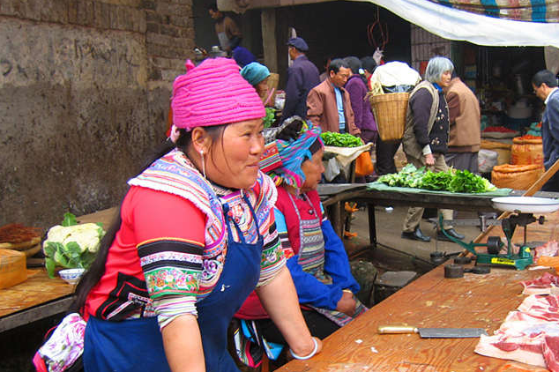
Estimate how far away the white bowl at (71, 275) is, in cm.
368.8
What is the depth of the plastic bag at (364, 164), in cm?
846.9
